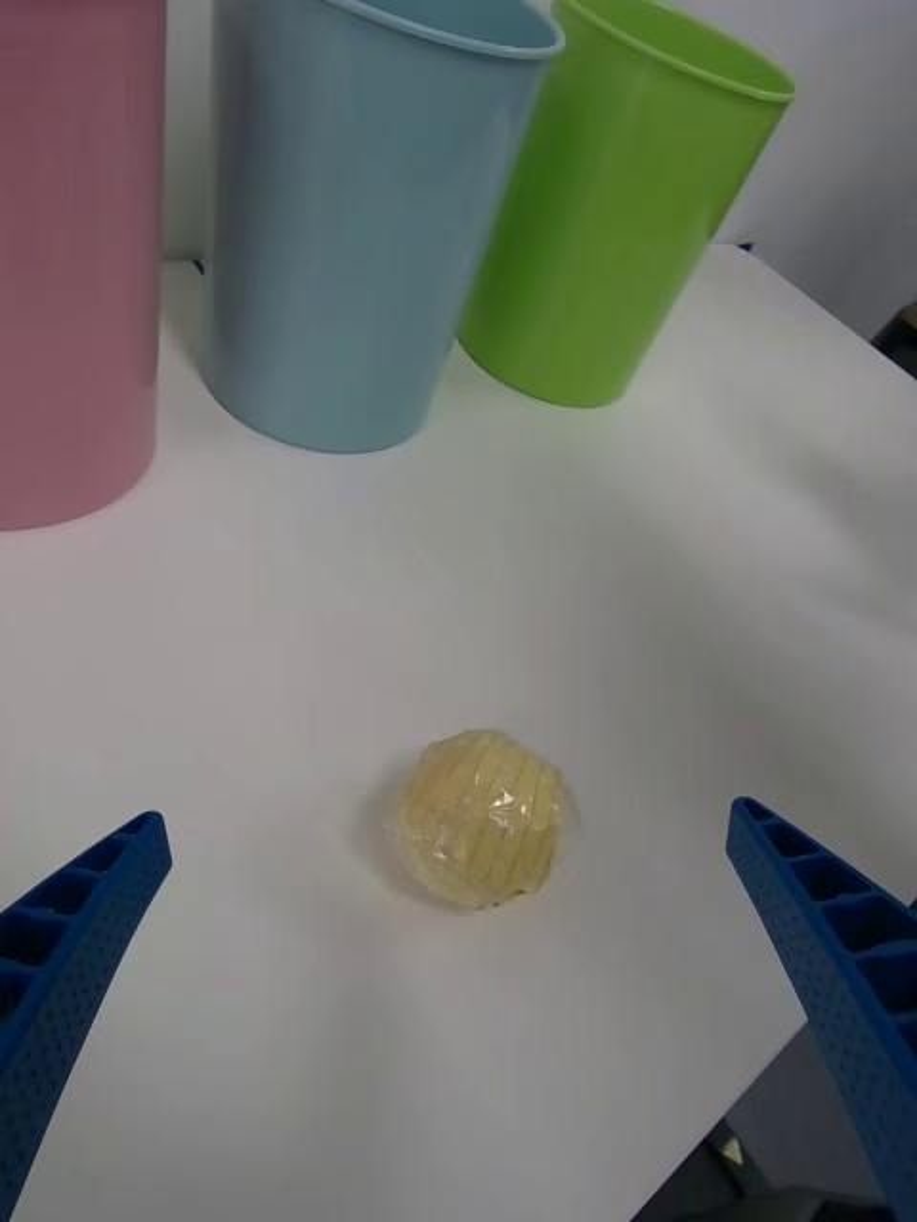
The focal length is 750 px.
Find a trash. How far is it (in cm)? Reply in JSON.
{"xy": [486, 816], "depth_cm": 27.8}
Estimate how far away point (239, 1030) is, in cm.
26.1
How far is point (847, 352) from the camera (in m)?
0.82
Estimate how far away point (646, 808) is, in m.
0.37
